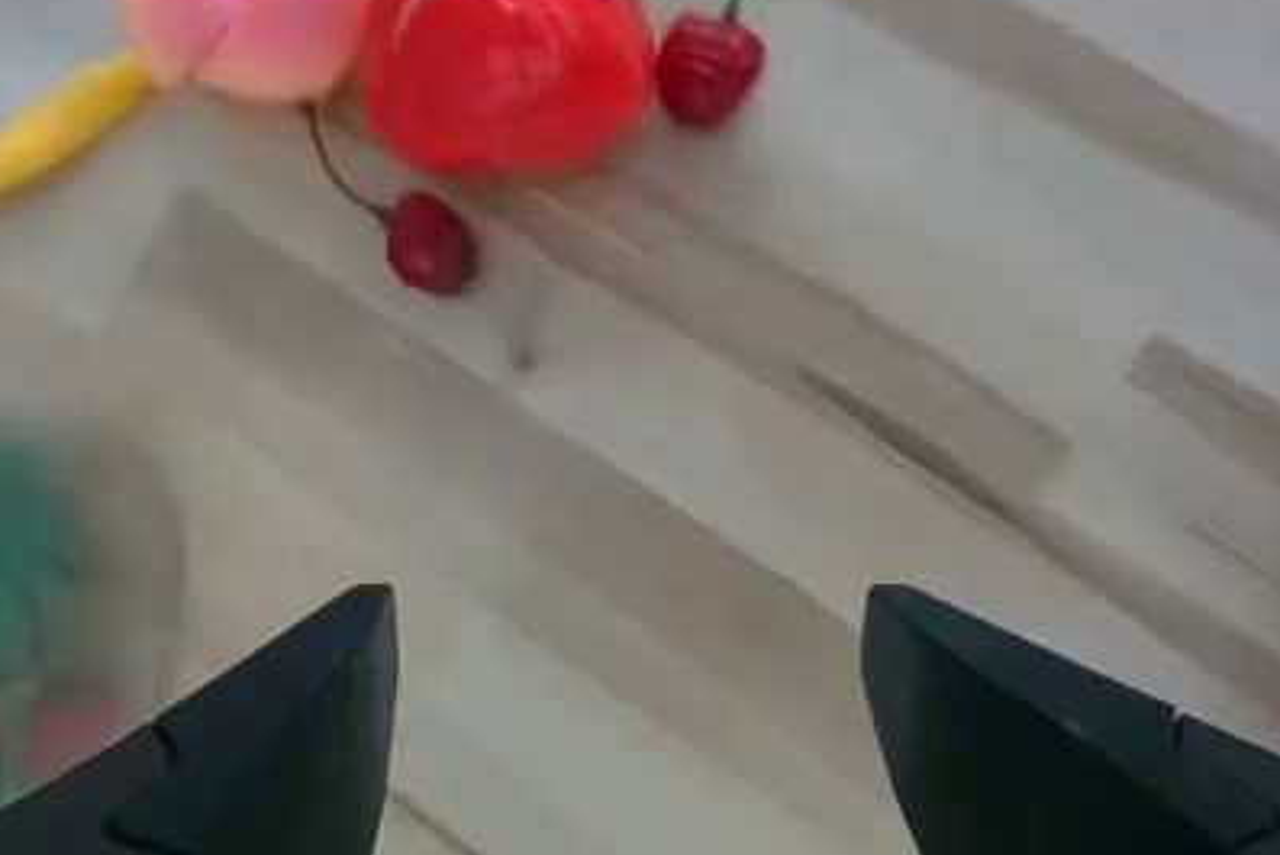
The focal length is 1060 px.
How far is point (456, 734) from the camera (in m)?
0.247
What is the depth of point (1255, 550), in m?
0.221
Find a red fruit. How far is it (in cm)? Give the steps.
Location: (710, 56)
Edges: (678, 124), (730, 20)
Size in pixels = √((730 − 678)² + (124 − 20)²) = 116 px
Real size ≈ 2.3 cm
Distance = focal length × real size ÷ size in pixels = 1060 × 2.3 ÷ 116 = 21.0 cm
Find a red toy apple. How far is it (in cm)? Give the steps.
Location: (511, 53)
Edges: (369, 15), (648, 35)
Size in pixels = √((648 − 369)² + (35 − 15)²) = 280 px
Real size ≈ 5.5 cm
Distance = focal length × real size ÷ size in pixels = 1060 × 5.5 ÷ 280 = 20.8 cm
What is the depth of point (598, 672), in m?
0.242
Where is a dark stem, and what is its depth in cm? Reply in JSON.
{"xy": [346, 191], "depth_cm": 23.7}
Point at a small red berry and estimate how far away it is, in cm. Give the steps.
Location: (430, 246)
Edges: (430, 195), (430, 291)
Size in pixels = 291 − 195 = 96 px
Real size ≈ 2.1 cm
Distance = focal length × real size ÷ size in pixels = 1060 × 2.1 ÷ 96 = 23.2 cm
